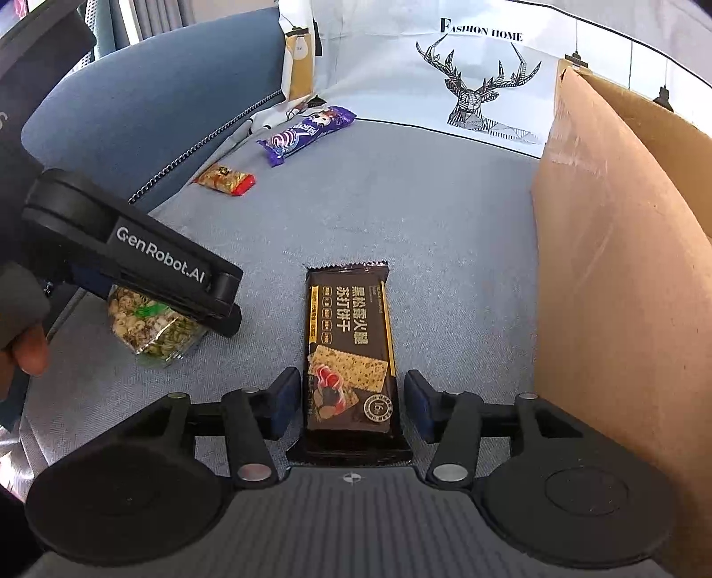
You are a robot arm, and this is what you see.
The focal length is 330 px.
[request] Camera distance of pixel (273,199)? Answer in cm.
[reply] Around 27.0 cm.
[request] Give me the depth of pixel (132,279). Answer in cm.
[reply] Around 9.3 cm.
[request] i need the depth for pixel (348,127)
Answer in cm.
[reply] Around 35.4 cm.
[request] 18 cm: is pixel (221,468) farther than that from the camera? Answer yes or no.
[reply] No.
